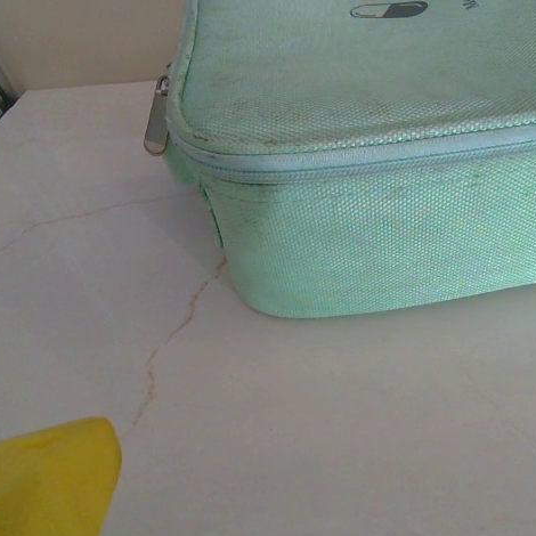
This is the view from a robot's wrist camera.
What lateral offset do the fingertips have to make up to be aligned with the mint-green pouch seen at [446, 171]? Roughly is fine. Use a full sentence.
The left/right displacement of the mint-green pouch seen at [446, 171] relative to the tool tip is 4 centimetres right.

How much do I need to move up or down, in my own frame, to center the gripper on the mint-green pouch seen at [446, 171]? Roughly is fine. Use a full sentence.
To line the gripper up with the mint-green pouch seen at [446, 171] in its own frame, it must move 4 centimetres up.

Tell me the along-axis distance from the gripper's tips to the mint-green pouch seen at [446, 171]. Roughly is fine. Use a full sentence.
Depth-wise, along the approach, the mint-green pouch seen at [446, 171] lies in front of the fingers by 8 centimetres.

